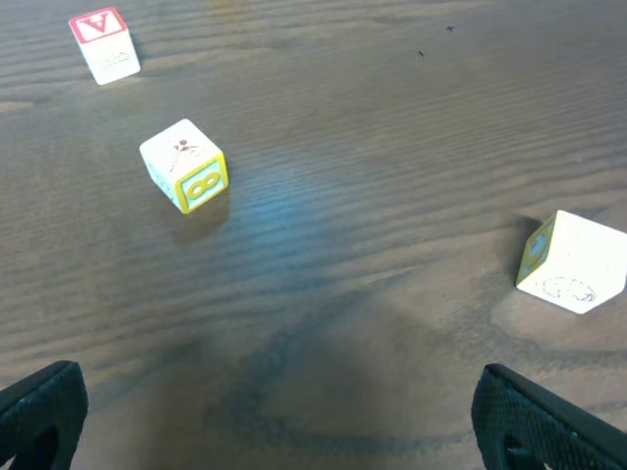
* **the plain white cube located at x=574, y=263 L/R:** Right
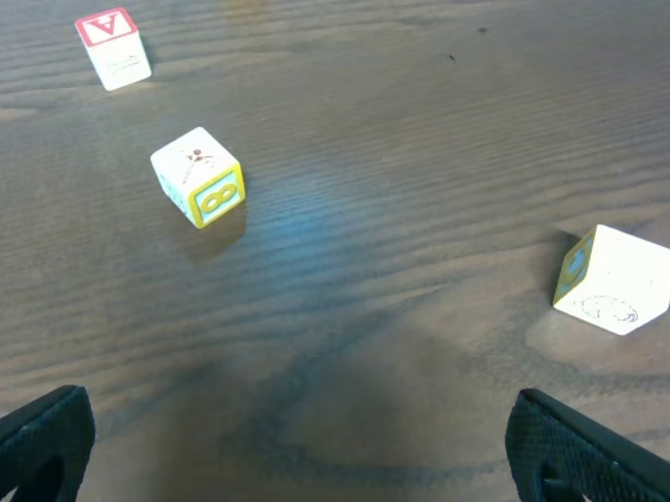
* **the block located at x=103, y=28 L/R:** Left
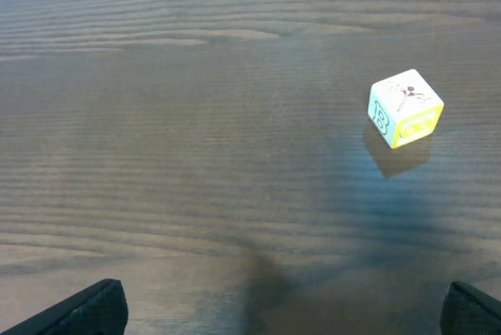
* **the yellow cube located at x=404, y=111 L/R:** Right
